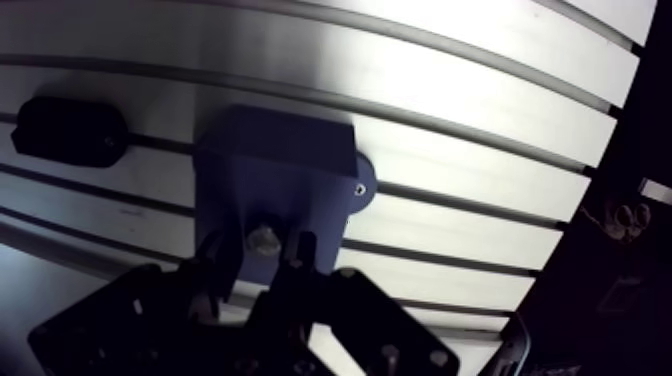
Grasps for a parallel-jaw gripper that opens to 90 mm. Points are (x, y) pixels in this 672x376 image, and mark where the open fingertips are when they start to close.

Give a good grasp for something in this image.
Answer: [[68, 86], [73, 169]]

